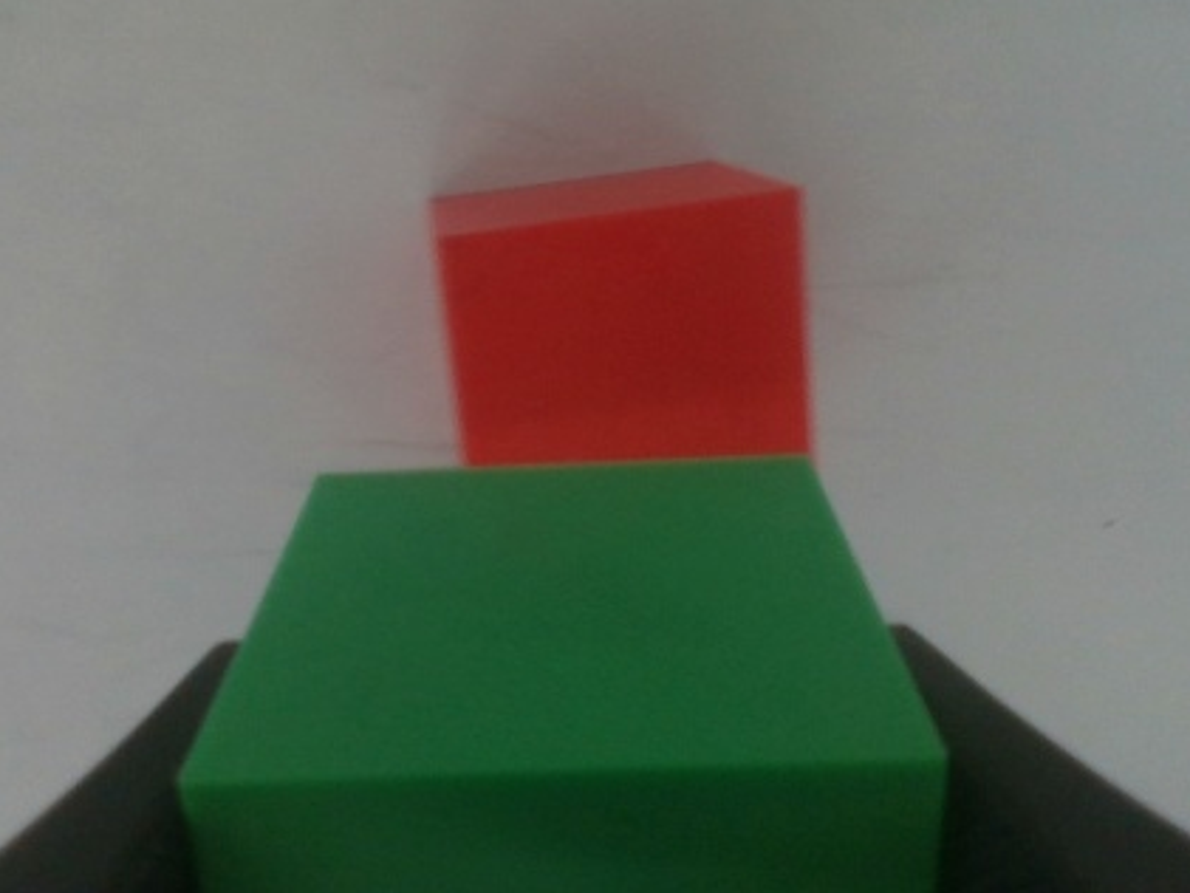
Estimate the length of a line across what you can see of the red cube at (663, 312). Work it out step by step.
True span ≈ 4.9 cm
Edge pixels: (446, 321), (807, 307)
Span in pixels = √((807 − 446)² + (321 − 307)²) = 361 px
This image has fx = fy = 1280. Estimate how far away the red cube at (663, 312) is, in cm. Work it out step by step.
Depth = focal length × true span ÷ span in pixels = 1280 × 4.9 ÷ 361 = 17.4 cm
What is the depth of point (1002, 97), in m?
0.22
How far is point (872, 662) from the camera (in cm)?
10.3
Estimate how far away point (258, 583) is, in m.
0.23
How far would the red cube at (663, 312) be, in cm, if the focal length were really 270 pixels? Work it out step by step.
Depth = focal length × true span ÷ span in pixels = 270 × 4.9 ÷ 361 = 3.7 cm
